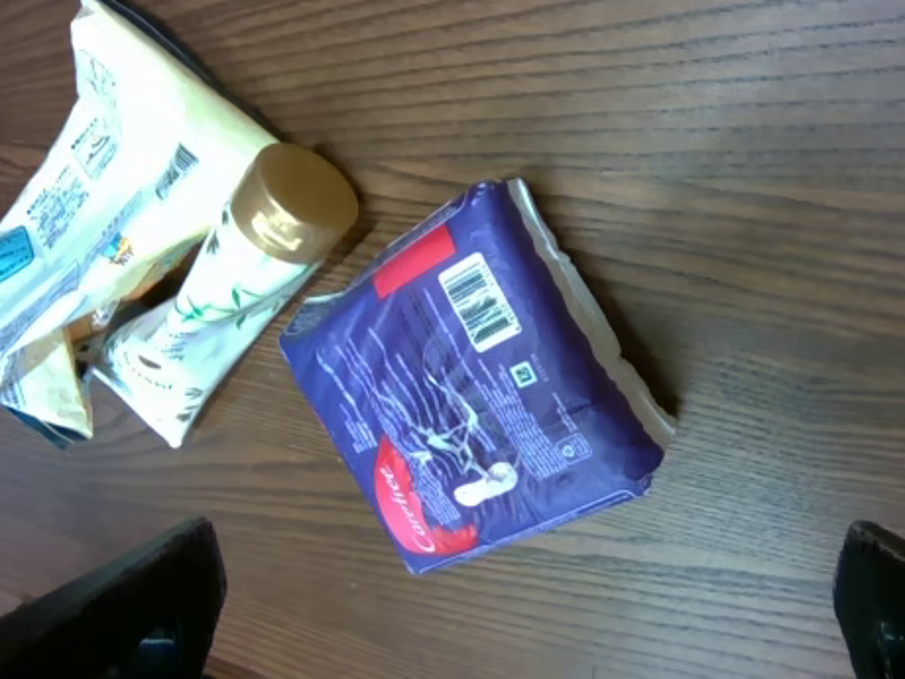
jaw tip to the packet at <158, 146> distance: 28.5 centimeters
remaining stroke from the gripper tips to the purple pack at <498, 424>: 12.9 centimeters
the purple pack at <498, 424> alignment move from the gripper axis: 1.1 centimeters to the left, then 6.3 centimeters down
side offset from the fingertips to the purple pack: 1.1 centimeters to the left
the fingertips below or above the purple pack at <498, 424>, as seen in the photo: below
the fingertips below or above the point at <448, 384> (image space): below
